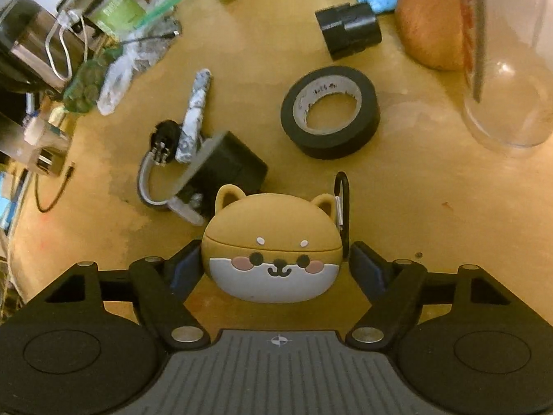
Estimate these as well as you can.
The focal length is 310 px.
Width-wise, the black tape roll at column 343, row 142 comes in at 7 cm.
